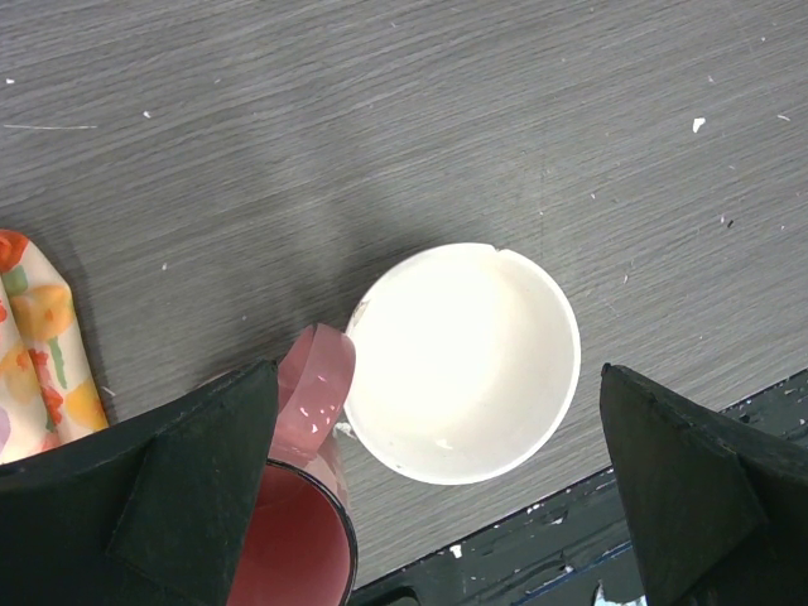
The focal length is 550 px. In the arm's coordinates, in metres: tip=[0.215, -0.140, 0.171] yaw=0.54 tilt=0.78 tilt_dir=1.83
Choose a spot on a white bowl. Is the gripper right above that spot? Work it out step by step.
White bowl: pixel (463, 333)
Where the gripper would land: (376, 314)
Gap right in the image ≈ 0.053 m
Gap up in the image ≈ -0.018 m
Image right, in the arm's axes = (cos(yaw), sin(yaw)) = (cos(0.54), sin(0.54)) = (0.858, 0.514)
Image up, in the arm's axes = (-sin(yaw), cos(yaw)) = (-0.514, 0.858)
Move = gap right × image right + gap up × image up = 0.053 × (0.858, 0.514) + (-0.018) × (-0.514, 0.858) = (0.055, 0.012) m
New position = tip + move = (0.215, -0.140) + (0.055, 0.012) = (0.270, -0.128) m
Length of the move = √(0.055² + 0.012²) = 0.056 m
Lined up (within 0.02 m)? 0.056 ≥ 0.02, so no
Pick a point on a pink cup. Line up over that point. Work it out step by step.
Pink cup: pixel (296, 571)
Where the gripper would land: (376, 314)
Gap right in the image ≈ -0.041 m
Gap up in the image ≈ -0.100 m
Image right, in the arm's axes = (cos(yaw), sin(yaw)) = (cos(0.54), sin(0.54)) = (0.858, 0.514)
Image up, in the arm's axes = (-sin(yaw), cos(yaw)) = (-0.514, 0.858)
Move = gap right × image right + gap up × image up = -0.041 × (0.858, 0.514) + (-0.100) × (-0.514, 0.858) = (0.016, -0.107) m
New position = tip + move = (0.215, -0.140) + (0.016, -0.107) = (0.231, -0.247) m
Length of the move = √(0.016² + (-0.107)²) = 0.108 m
Lined up to begin with (within 0.02 m)? 0.108 ≥ 0.02, so no
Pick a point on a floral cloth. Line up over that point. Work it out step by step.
Floral cloth: pixel (6, 400)
Where the gripper would land: (376, 314)
Gap right in the image ≈ -0.155 m
Gap up in the image ≈ -0.031 m
Image right, in the arm's axes = (cos(yaw), sin(yaw)) = (cos(0.54), sin(0.54)) = (0.858, 0.514)
Image up, in the arm's axes = (-sin(yaw), cos(yaw)) = (-0.514, 0.858)
Move = gap right × image right + gap up × image up = -0.155 × (0.858, 0.514) + (-0.031) × (-0.514, 0.858) = (-0.117, -0.106) m
New position = tip + move = (0.215, -0.140) + (-0.117, -0.106) = (0.098, -0.246) m
Length of the move = √((-0.117)² + (-0.106)²) = 0.158 m
Lined up to begin with (within 0.02 m)? 0.158 ≥ 0.02, so no
